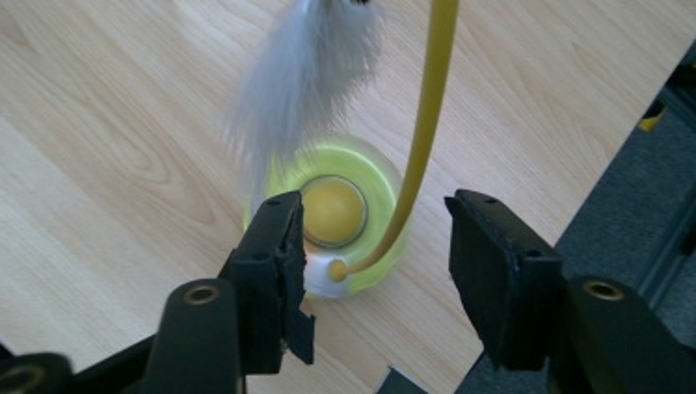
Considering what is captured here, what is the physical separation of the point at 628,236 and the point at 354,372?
1.093m

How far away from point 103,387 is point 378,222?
15.6 centimetres

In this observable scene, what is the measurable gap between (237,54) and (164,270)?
14.5 centimetres

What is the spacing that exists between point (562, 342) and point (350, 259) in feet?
0.444

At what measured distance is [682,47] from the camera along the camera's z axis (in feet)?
1.131

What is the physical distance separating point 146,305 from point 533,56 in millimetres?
323

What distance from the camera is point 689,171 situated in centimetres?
113.1

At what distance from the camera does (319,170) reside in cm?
20.7

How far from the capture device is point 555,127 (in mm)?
306

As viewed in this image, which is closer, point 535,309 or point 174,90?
point 535,309

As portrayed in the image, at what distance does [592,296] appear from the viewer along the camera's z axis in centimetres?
6.8

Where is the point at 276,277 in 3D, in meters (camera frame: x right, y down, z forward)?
(-0.013, 0.015, 0.075)

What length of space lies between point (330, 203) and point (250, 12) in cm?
16.2

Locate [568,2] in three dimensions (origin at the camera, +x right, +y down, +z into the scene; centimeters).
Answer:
(18.2, -16.0, 33.0)

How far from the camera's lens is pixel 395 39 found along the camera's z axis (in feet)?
0.960

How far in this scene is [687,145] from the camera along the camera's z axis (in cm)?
114.7

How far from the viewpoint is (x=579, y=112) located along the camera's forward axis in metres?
0.313

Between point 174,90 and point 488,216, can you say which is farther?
point 174,90

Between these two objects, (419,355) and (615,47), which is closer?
(419,355)

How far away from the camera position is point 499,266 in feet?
0.255

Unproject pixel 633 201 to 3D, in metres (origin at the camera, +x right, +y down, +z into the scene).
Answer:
(0.765, 0.012, 1.080)

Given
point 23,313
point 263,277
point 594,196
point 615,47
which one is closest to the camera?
point 263,277

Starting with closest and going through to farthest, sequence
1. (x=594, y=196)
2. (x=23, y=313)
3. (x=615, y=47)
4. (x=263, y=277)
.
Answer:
(x=263, y=277) → (x=23, y=313) → (x=615, y=47) → (x=594, y=196)
